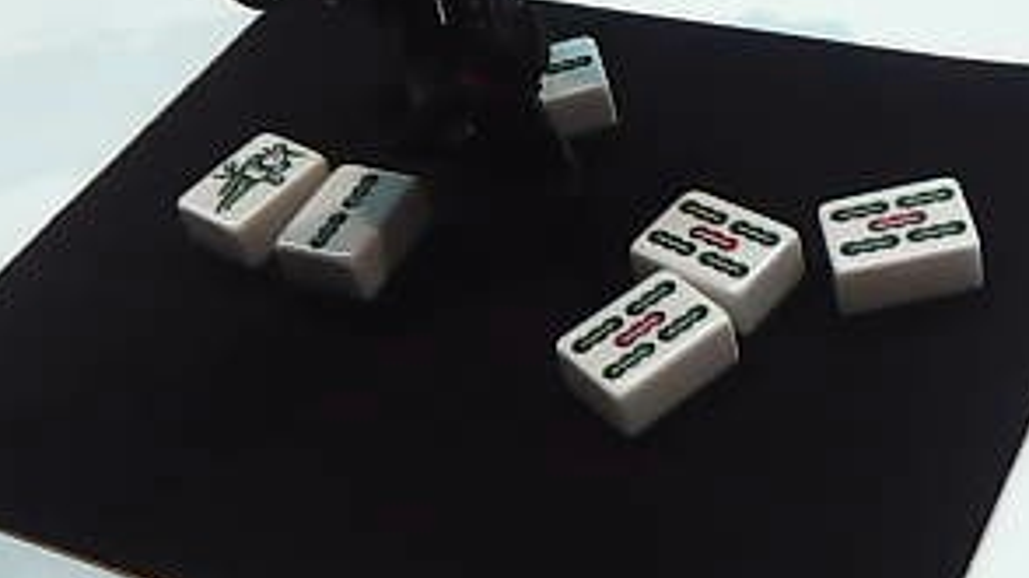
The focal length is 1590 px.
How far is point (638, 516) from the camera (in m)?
0.45
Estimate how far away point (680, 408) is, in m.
0.47
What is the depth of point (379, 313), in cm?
52.3
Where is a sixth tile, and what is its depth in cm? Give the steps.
Position in the image: (579, 89)
Opposite edges: (561, 45), (588, 135)
Span in the image = √((588 - 561)² + (135 - 45)²) = 94 px
Actual span ≈ 3.4 cm
Distance from the camera = focal length · actual span / span in the image = 1590 · 3.4 / 94 = 57.5 cm
